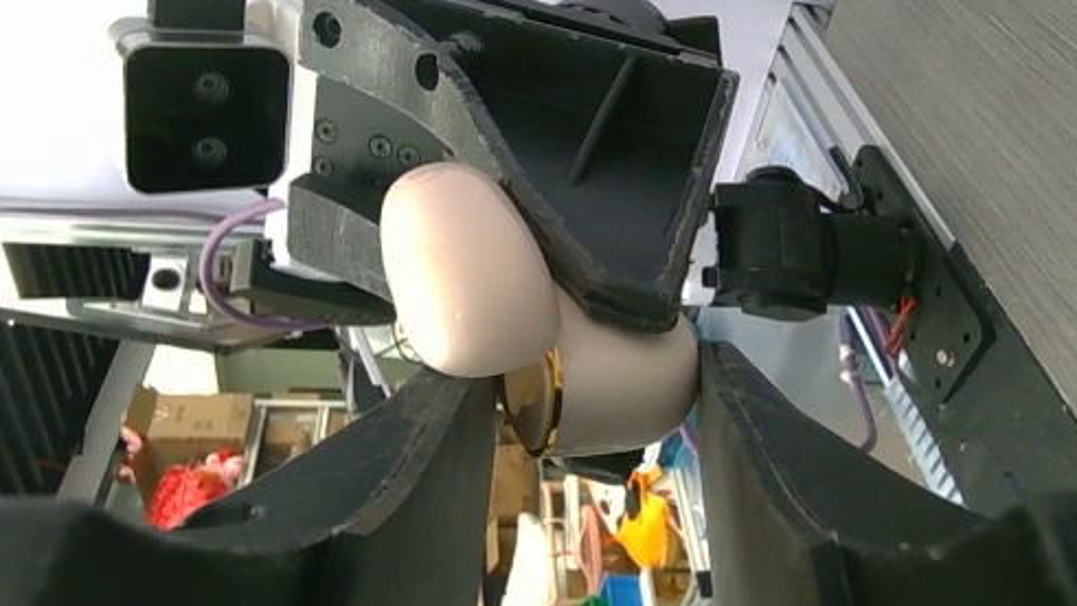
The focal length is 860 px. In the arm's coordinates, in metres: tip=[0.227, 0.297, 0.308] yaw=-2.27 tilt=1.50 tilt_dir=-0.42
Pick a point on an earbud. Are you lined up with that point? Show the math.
Earbud: at (470, 282)
Going straight down, the gripper lands: right of the image
Error right in the image ≈ 0.028 m (measured in the arm's xy plane; from this camera angle, the point appears left of the landing spot)
Error up in the image ≈ -0.001 m
Image right, in the arm's axes = (cos(yaw), sin(yaw)) = (cos(-2.27), sin(-2.27)) = (-0.644, -0.765)
Image up, in the arm's axes = (-sin(yaw), cos(yaw)) = (0.765, -0.644)
Move = error right · image right + error up · image up = 0.028 · (-0.644, -0.765) + (-0.001) · (0.765, -0.644) = (-0.019, -0.021) m
Goal = tip + move = (0.227, 0.297) + (-0.019, -0.021) = (0.208, 0.276) m
Distance to move = √((-0.019)² + (-0.021)²) = 0.028 m
Lined up (within 0.02 m)? 0.028 ≥ 0.02, so no
